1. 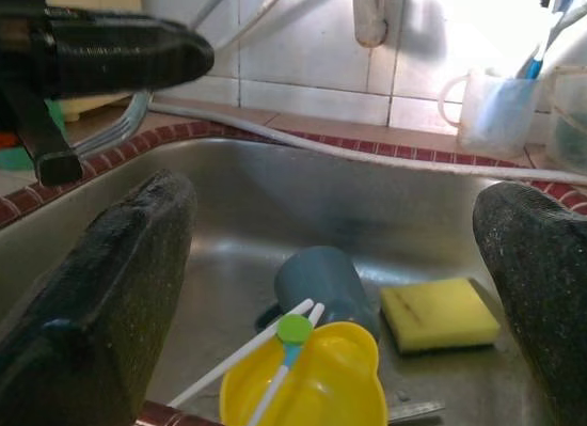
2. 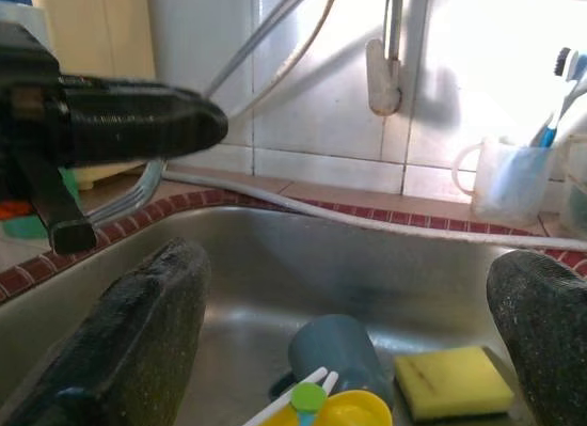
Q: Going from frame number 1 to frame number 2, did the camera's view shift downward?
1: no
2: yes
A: 1
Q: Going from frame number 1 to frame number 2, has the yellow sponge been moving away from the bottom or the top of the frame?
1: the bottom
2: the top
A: 2
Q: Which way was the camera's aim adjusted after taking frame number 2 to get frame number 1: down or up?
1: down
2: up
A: 1
